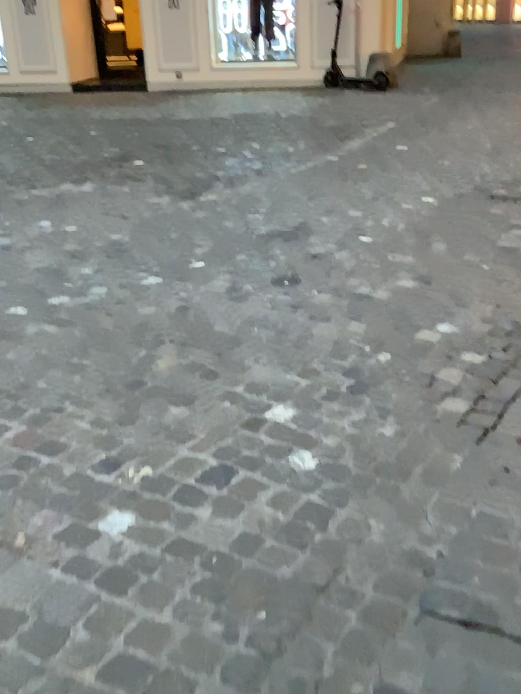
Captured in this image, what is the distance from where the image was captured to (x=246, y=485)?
7.33ft

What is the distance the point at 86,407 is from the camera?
2.67m

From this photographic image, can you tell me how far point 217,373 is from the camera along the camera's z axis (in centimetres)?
288

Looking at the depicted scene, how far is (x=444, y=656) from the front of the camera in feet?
5.34

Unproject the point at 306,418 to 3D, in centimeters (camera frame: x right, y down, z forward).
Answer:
(15, 23, 258)

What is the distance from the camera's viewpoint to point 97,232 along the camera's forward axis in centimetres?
478

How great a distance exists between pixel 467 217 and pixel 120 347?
253cm

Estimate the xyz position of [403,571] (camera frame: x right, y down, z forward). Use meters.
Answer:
(0.34, 0.54, 1.89)

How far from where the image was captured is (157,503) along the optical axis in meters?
2.15

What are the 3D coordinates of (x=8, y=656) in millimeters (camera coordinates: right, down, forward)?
(-530, 652, 1670)

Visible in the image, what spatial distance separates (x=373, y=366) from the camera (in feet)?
9.59

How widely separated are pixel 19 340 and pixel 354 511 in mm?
1764

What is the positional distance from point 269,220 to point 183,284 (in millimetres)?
1156

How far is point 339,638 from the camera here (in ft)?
5.57

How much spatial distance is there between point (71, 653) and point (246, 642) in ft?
1.22

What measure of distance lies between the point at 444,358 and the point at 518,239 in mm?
1650

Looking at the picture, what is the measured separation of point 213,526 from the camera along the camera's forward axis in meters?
2.06

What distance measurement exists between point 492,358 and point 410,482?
903 mm
